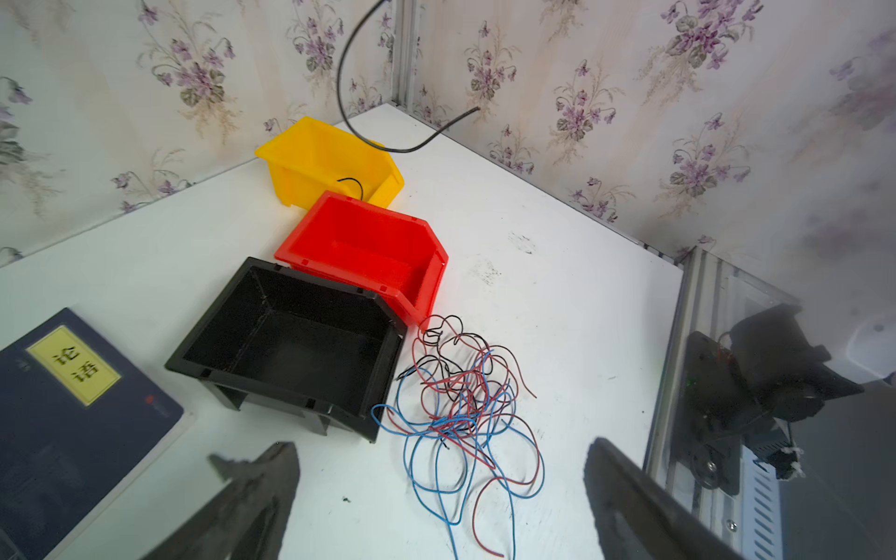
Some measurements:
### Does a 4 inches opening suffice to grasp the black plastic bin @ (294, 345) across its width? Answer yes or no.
no

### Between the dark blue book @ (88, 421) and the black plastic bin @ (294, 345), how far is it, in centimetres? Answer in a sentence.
The dark blue book @ (88, 421) lies at a distance from the black plastic bin @ (294, 345) of about 17.2 centimetres.

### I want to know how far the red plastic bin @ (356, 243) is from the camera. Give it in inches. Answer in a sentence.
The z-distance from the camera to the red plastic bin @ (356, 243) is 17.7 inches.

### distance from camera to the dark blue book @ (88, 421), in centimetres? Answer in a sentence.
The camera sees the dark blue book @ (88, 421) at a depth of 27.8 centimetres.

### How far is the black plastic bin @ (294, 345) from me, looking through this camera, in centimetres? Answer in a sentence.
The black plastic bin @ (294, 345) sits 35.8 centimetres from the camera.

